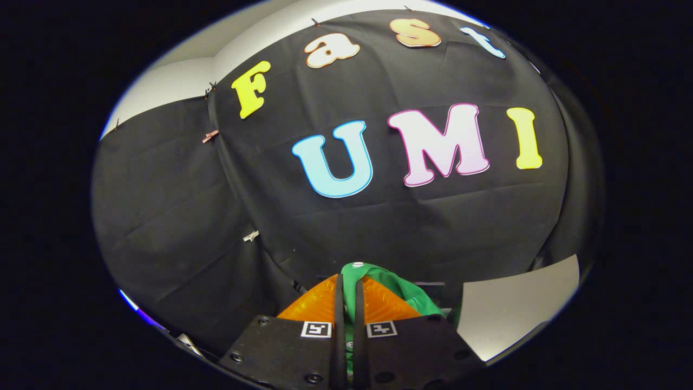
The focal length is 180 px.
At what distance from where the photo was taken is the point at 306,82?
56.0 cm

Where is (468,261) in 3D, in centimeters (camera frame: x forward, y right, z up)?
(71.5, 59.4, -34.5)

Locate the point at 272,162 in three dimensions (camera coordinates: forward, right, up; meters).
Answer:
(0.766, -0.374, 0.215)

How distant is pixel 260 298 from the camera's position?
0.895m

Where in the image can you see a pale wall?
[173,81]

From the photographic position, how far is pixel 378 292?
107mm

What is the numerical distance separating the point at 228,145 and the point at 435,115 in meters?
1.043

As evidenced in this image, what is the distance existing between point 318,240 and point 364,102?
76.5 centimetres

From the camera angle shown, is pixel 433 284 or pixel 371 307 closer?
pixel 371 307

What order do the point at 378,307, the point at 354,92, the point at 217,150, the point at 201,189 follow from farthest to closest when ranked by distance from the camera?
the point at 217,150 > the point at 201,189 > the point at 354,92 > the point at 378,307

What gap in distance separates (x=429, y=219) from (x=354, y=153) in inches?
17.17

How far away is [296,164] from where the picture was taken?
74.0 cm

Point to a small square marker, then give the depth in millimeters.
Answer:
(316, 329), 60 millimeters

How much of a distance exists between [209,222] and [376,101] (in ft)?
3.282

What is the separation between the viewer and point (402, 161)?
62.5 cm

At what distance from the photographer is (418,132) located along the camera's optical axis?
1.845ft

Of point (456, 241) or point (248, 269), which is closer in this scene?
point (456, 241)

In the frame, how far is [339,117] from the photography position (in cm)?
60.8

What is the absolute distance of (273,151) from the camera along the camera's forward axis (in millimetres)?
740
